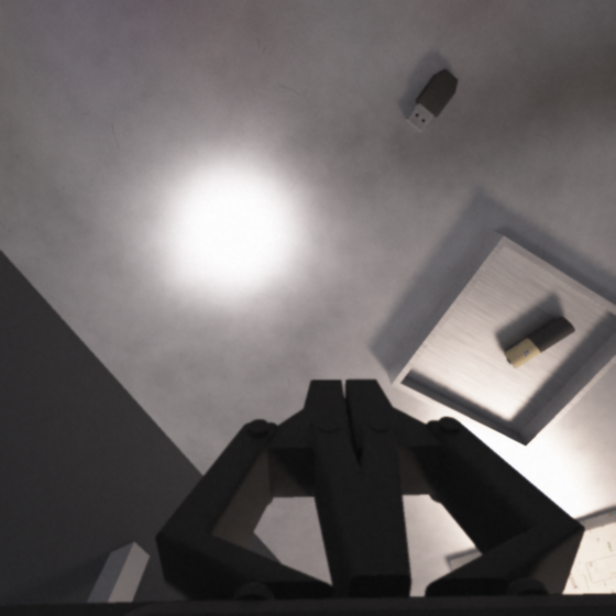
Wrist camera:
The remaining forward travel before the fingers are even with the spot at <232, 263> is 0.190m.
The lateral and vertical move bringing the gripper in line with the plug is 0.069m to the right and 0.092m up.
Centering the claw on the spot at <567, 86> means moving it 0.153m to the right and 0.100m up.
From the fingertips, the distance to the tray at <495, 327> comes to 0.238m.
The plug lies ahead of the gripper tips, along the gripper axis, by 0.181m.
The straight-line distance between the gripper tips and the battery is 0.248m.
